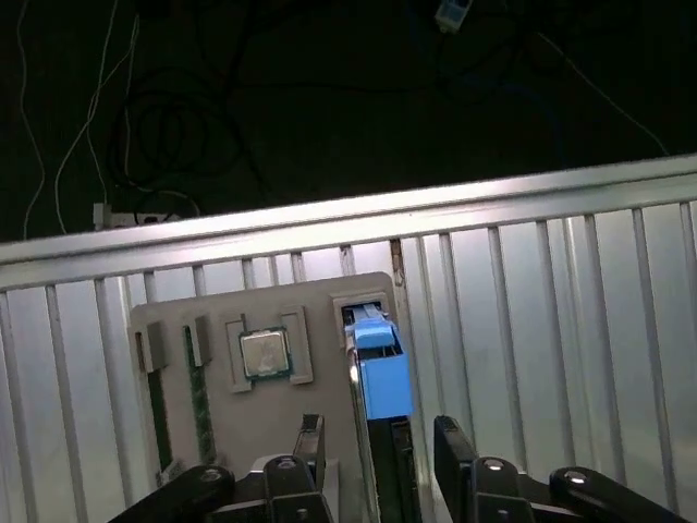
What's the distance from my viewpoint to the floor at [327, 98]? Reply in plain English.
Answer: The z-distance from the camera to the floor at [327, 98] is 118.0 cm.
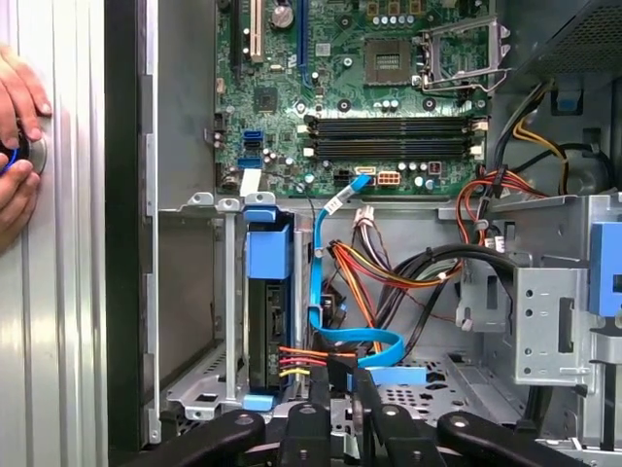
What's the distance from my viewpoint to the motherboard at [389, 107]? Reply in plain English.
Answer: The z-distance from the camera to the motherboard at [389, 107] is 33.9 cm.
